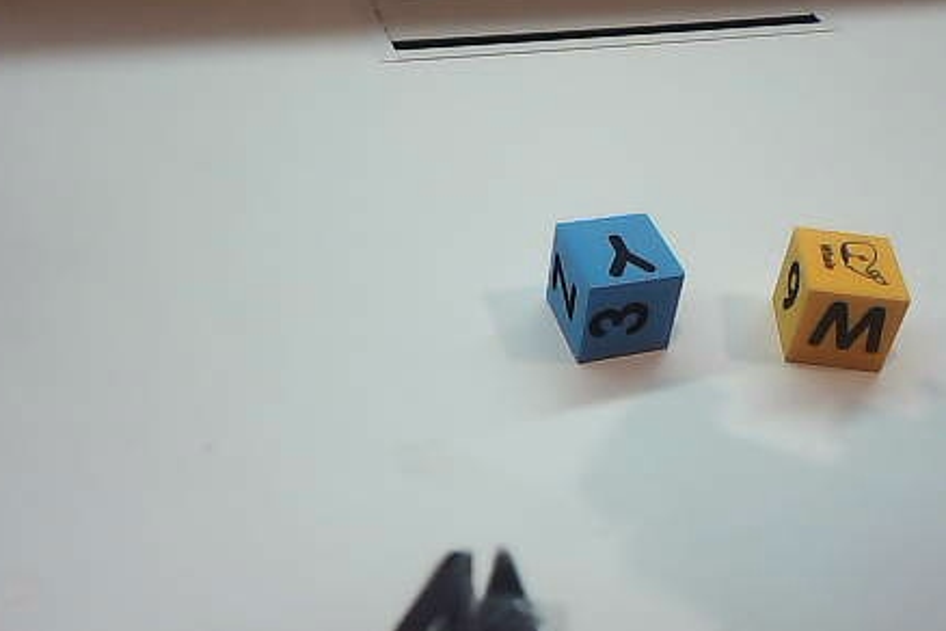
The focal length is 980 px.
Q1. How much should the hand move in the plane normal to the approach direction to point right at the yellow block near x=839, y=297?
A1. Right: 13.3 cm, then down: 19.2 cm.

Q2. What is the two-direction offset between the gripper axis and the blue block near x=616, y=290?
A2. Right: 2.5 cm, then down: 18.2 cm.

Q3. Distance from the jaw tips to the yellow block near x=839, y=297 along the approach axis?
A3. About 32.9 cm.

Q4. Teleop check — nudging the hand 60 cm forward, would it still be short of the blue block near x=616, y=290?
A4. No.

